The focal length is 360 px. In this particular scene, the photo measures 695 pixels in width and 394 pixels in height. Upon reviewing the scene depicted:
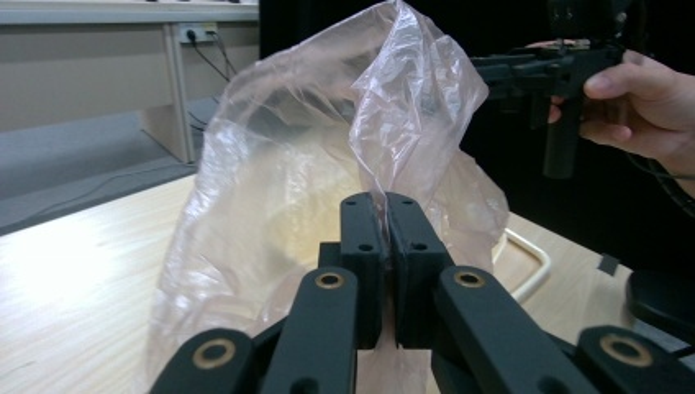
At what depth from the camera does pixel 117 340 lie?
1.083 feet

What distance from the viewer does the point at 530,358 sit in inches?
1.98

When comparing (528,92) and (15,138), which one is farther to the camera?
(15,138)

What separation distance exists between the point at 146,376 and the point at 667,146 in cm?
46.6

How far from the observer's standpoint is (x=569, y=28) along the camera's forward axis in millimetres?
293

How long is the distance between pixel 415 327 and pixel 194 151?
1.997m

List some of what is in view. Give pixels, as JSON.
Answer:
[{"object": "bag", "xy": [279, 189]}]

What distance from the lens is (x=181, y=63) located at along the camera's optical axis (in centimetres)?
160.8

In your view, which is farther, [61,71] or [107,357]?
[61,71]

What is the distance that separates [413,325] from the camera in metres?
0.082

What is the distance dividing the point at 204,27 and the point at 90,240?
1470 millimetres

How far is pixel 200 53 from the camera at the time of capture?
1.643 m

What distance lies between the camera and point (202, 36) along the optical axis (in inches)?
63.26

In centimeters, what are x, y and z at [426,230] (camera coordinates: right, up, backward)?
(2.0, -0.8, -8.8)

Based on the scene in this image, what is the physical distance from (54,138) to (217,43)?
1124mm

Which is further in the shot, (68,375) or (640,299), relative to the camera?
(640,299)

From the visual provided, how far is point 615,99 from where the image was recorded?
291 mm

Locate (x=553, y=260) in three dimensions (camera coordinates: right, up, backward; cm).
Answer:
(29.5, -9.0, -50.8)
